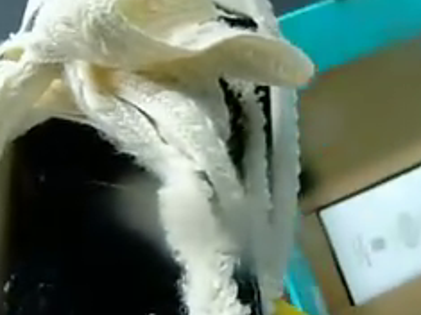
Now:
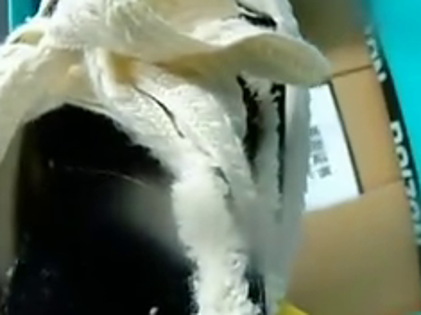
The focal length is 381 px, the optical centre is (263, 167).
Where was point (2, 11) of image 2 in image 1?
hidden
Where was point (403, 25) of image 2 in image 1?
out of view
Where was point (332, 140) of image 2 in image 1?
out of view
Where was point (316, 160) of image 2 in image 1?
out of view
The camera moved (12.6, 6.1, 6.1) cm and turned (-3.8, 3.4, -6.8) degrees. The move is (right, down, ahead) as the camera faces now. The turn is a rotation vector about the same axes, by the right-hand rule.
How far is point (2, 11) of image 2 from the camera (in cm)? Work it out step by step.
In image 1: hidden, so can't triangulate
Depth by eye ≈ 33.9 cm
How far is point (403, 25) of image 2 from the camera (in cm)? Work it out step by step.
In image 1: out of view, so can't triangulate
Depth by eye ≈ 27.4 cm
